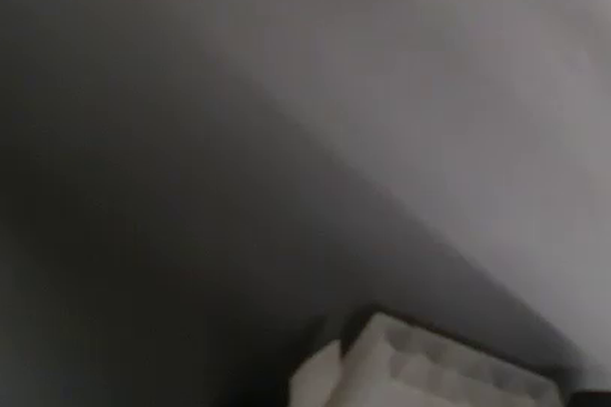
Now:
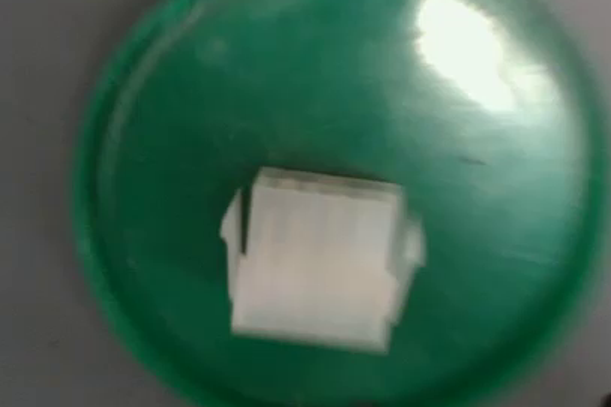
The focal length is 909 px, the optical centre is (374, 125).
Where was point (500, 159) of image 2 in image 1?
out of view
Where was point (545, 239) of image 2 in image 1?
out of view
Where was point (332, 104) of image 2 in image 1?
out of view
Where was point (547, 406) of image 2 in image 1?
out of view
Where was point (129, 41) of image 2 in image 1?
out of view
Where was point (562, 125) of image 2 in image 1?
out of view
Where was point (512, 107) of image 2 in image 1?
out of view
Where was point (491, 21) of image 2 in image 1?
out of view
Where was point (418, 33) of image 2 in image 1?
out of view
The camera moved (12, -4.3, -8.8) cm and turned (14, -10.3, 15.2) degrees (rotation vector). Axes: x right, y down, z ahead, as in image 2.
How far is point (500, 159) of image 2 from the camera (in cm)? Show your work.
In image 1: out of view, so can't triangulate
Depth by eye: about 16.7 cm
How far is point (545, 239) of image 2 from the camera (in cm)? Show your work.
In image 1: out of view, so can't triangulate
Depth by eye: about 17.1 cm
